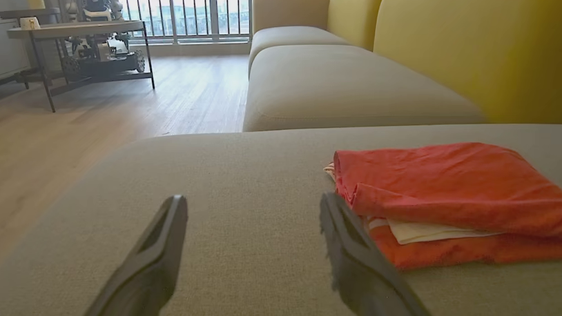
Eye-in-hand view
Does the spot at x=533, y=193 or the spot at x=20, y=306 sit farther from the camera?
the spot at x=533, y=193
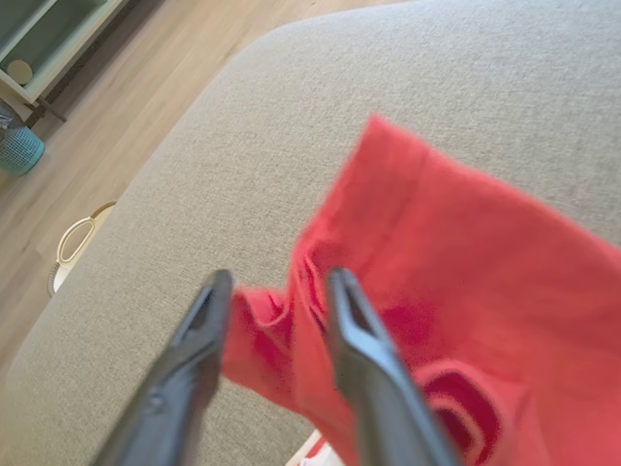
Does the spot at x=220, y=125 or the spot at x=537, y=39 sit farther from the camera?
the spot at x=220, y=125
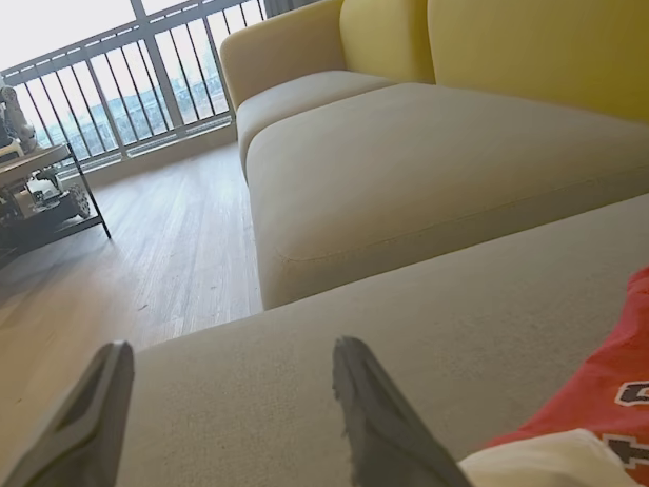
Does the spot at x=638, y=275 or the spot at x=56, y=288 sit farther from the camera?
the spot at x=56, y=288
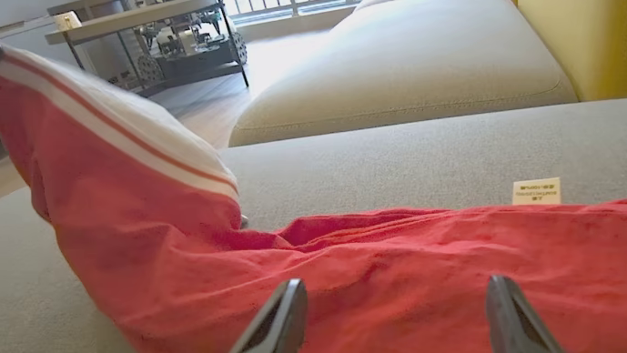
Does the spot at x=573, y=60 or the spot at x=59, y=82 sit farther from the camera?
the spot at x=573, y=60
